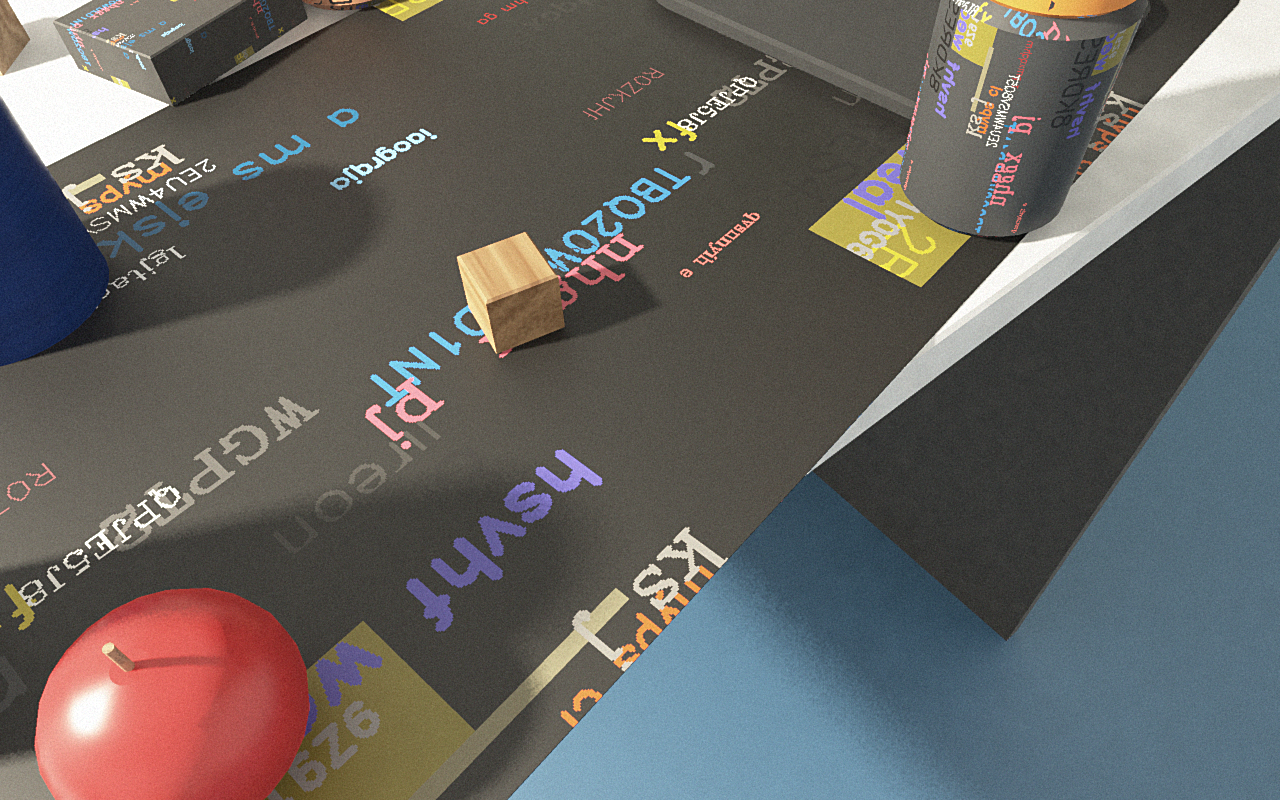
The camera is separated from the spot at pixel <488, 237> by 15 in.
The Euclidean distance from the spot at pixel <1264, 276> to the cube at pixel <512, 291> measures 64 in.
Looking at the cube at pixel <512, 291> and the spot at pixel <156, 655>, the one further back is the cube at pixel <512, 291>.
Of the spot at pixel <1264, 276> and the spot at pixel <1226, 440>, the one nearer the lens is the spot at pixel <1226, 440>.
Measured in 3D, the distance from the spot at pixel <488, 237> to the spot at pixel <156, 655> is 9 in.
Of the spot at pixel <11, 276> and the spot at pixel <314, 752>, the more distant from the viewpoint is the spot at pixel <11, 276>.
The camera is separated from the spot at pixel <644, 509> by 12 in.
